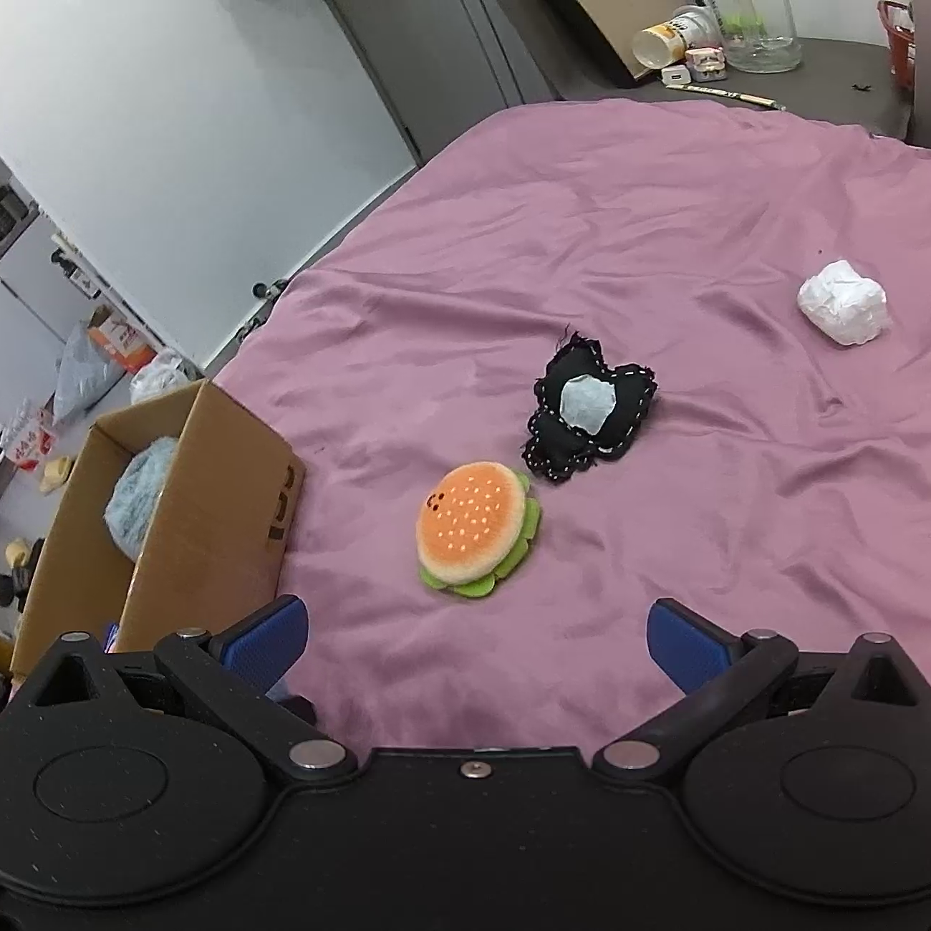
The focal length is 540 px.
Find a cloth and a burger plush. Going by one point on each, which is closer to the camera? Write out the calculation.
Cloth: at (821, 493), depth ≈ 18.8 cm
Burger plush: at (479, 521), depth ≈ 22.9 cm
Compare the depths: 18.8 < 22.9
Answer: cloth
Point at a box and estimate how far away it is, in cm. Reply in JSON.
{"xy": [208, 567], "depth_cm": 24.6}
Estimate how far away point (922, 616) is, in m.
0.139
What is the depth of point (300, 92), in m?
1.124
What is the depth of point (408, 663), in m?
0.234
